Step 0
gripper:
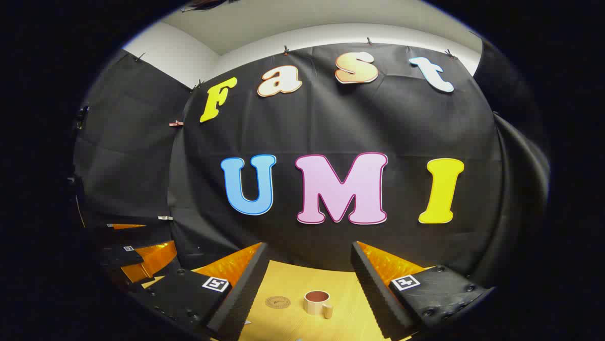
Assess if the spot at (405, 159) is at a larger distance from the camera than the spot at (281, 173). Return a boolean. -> False
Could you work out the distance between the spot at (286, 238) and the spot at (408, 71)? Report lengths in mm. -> ~1117 mm.
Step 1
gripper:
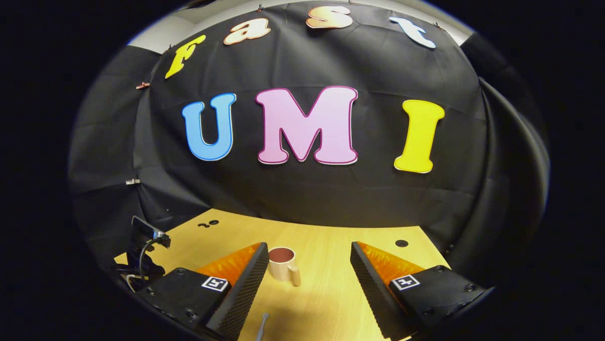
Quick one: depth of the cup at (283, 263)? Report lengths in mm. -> ~337 mm.
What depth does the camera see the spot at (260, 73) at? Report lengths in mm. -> ~527 mm.
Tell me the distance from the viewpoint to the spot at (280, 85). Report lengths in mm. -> ~531 mm.
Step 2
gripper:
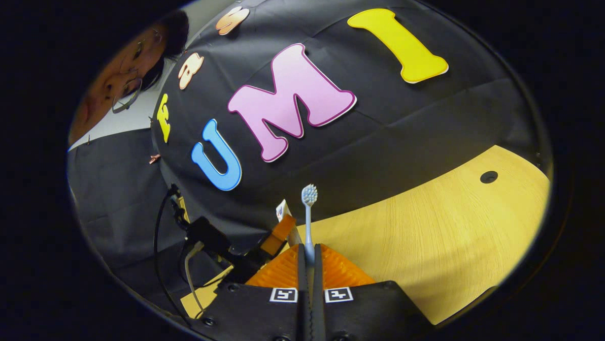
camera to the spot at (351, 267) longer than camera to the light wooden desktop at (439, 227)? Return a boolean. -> False
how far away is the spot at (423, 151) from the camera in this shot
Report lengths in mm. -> ~352 mm.
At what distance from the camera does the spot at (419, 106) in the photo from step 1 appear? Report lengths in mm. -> ~438 mm.
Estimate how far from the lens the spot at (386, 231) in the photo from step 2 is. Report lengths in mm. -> ~331 mm.
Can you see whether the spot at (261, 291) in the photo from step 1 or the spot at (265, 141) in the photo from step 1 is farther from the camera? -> The spot at (265, 141) in the photo from step 1.
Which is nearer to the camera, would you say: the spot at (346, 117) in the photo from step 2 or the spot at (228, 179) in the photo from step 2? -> The spot at (346, 117) in the photo from step 2.
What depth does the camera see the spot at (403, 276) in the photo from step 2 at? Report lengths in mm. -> ~177 mm.
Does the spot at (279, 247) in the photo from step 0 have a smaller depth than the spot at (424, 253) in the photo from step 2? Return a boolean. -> False
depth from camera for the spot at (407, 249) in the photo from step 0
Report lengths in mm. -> ~506 mm.
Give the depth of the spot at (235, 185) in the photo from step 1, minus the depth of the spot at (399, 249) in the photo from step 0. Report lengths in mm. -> 171 mm.
